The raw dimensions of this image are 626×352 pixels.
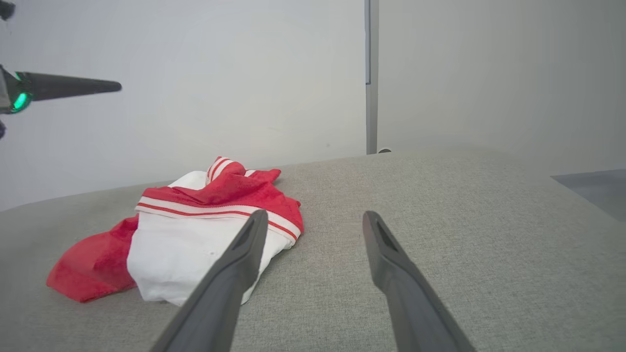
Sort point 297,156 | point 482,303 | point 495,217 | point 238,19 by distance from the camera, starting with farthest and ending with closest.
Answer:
point 297,156
point 238,19
point 495,217
point 482,303

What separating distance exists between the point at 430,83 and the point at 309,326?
0.65m

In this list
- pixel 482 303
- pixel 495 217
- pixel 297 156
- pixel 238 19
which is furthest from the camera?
pixel 297 156

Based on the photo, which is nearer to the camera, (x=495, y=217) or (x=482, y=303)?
(x=482, y=303)

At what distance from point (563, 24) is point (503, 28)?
0.16 m

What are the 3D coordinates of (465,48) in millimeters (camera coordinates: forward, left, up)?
(566, -367, 350)

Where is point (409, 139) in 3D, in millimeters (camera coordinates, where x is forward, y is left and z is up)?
(686, -275, 155)

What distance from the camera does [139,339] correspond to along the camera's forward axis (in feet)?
0.62

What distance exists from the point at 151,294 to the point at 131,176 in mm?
640

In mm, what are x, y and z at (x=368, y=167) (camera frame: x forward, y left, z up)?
(389, -88, 42)

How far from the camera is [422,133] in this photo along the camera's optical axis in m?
0.68

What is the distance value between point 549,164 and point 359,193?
79.9cm

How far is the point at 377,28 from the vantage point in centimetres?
54.1

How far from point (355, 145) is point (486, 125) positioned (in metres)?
0.38

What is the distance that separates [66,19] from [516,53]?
1.04 meters

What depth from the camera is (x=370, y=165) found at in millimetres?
396

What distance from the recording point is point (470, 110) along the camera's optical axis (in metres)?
0.64

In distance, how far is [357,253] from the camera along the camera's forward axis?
0.23 meters

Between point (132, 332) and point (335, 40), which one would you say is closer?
point (132, 332)

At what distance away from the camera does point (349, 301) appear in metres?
0.19

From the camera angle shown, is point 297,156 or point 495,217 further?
point 297,156

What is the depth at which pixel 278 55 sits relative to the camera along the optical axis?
21.26 inches

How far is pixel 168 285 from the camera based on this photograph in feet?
0.62
